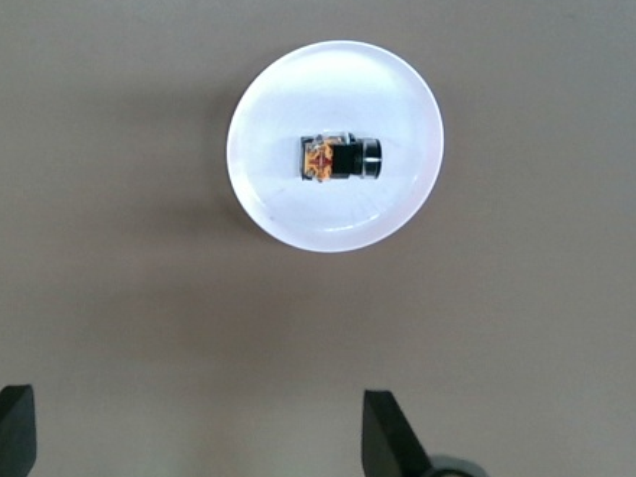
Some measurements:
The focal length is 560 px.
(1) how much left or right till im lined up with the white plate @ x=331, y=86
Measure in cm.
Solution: right: 9.1 cm
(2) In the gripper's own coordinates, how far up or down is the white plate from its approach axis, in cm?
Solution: up: 12.0 cm
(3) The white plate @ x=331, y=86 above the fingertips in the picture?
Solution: yes
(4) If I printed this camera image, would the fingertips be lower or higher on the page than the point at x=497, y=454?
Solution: higher
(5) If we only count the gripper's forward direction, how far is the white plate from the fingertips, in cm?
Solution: 32.6 cm
